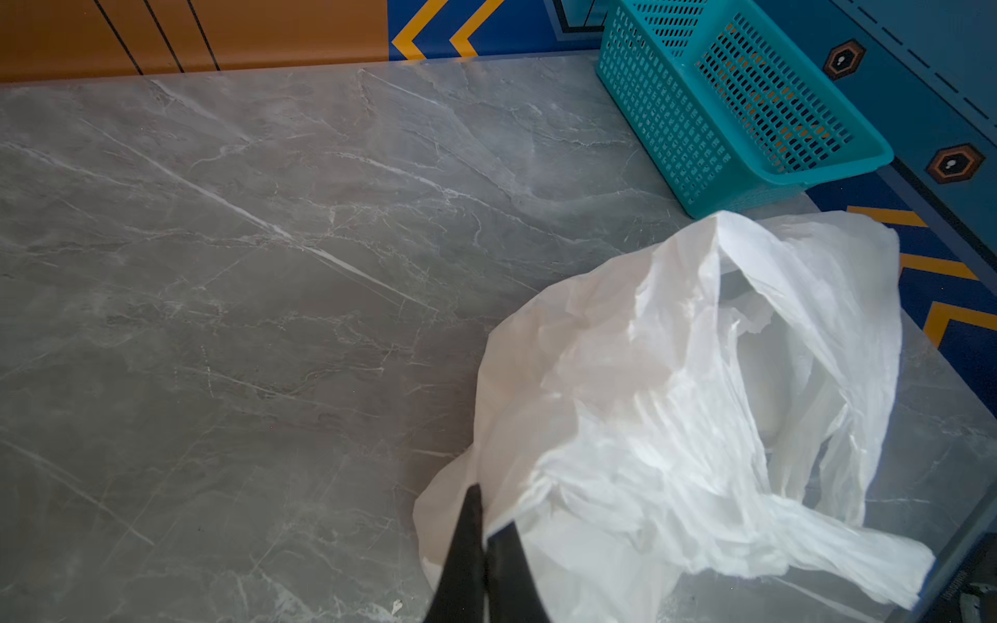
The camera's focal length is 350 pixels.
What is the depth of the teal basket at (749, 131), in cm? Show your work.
Physical size ≈ 25.7 cm
Edges: (646, 149), (800, 50)
Size in pixels = sqrt((800 - 646)^2 + (149 - 50)^2) = 183 px
Distance = focal length * physical size / size in pixels = 350 * 25.7 / 183 = 49.2 cm
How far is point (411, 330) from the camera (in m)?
0.313
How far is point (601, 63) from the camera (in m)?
0.519
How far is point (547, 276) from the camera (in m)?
0.370
